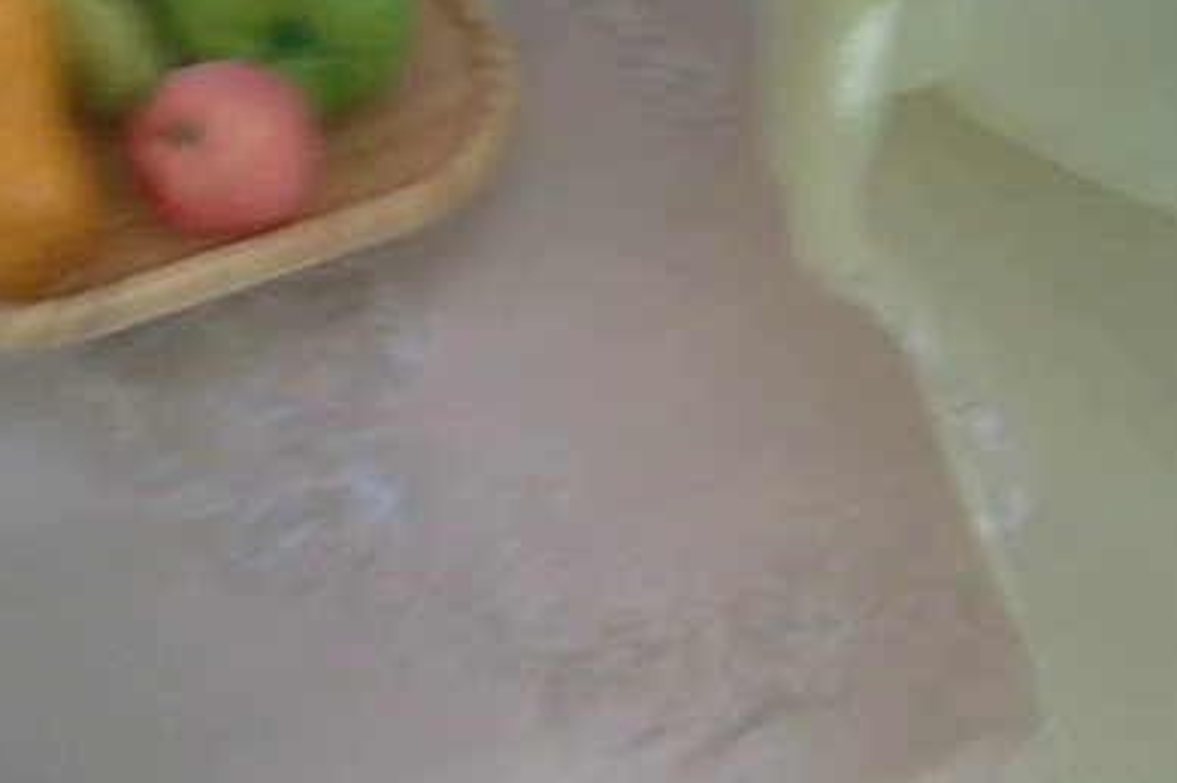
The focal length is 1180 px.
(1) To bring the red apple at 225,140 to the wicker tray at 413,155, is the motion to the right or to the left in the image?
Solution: Right.
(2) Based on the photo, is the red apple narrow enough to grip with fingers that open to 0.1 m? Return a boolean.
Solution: True
